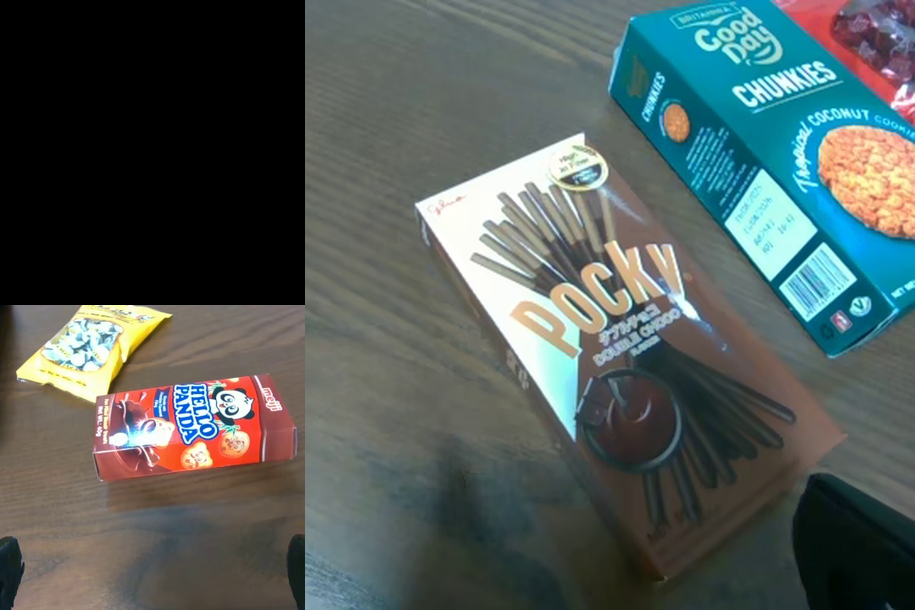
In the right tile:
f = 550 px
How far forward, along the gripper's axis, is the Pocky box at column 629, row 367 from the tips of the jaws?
0.078 m.
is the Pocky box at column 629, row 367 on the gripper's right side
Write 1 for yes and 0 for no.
1
